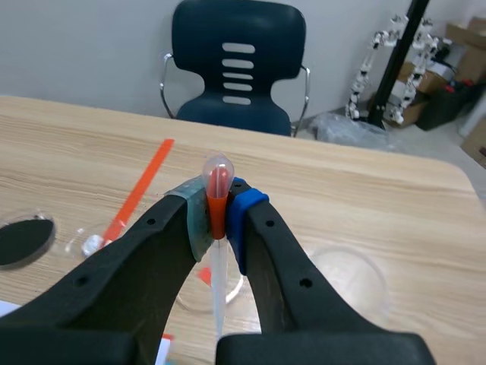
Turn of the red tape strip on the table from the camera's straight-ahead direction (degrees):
9
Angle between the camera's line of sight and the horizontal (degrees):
46
